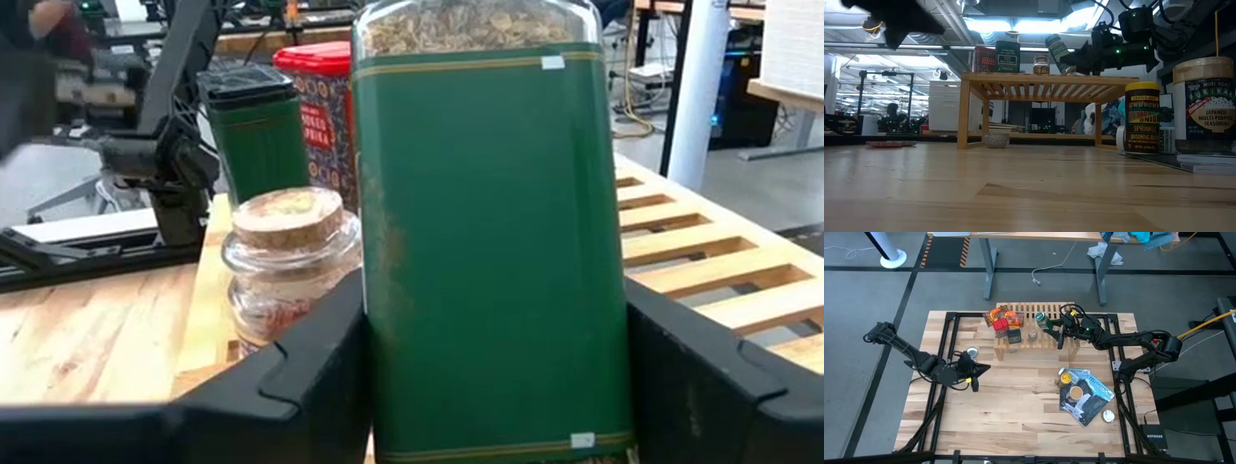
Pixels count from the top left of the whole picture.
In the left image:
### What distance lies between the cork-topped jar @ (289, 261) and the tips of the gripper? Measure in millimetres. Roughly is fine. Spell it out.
Fifty-eight millimetres.

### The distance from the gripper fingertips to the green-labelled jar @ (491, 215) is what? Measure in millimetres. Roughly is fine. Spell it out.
Thirty-two millimetres.

